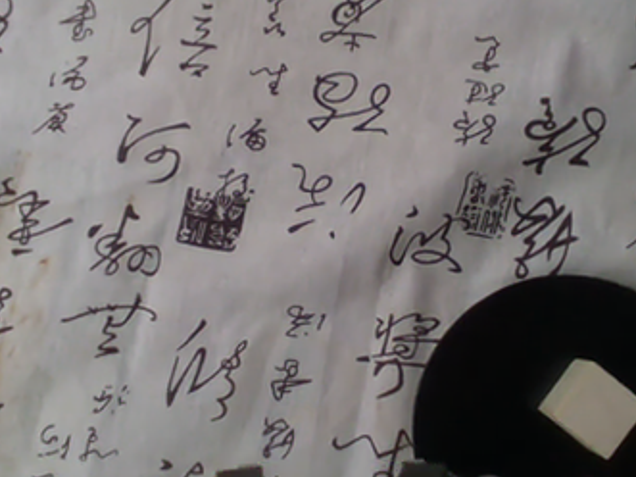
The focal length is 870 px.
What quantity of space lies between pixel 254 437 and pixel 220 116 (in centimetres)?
16.0

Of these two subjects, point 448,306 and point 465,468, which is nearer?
point 465,468

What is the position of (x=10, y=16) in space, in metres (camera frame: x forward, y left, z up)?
(0.452, 0.157, 0.114)

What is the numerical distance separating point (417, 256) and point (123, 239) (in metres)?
0.15

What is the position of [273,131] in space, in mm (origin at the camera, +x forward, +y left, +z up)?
(437, 22, 54)

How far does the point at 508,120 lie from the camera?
16.59 inches

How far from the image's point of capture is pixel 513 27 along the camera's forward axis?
427 mm

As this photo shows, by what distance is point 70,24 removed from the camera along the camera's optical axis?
44.9cm

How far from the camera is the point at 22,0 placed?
0.45 metres

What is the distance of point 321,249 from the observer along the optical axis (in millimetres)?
428

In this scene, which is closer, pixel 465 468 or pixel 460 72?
pixel 465 468

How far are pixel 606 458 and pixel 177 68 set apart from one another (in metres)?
0.28

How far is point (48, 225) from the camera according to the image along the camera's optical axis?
44.0cm

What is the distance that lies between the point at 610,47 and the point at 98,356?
29.4 cm

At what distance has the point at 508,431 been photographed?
0.40 m

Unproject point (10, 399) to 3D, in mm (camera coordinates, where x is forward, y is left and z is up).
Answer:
(431, 150, -78)

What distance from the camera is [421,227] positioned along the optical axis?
0.43 metres

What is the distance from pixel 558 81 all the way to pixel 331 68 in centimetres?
11.3

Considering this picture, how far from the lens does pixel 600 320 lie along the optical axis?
0.41 m
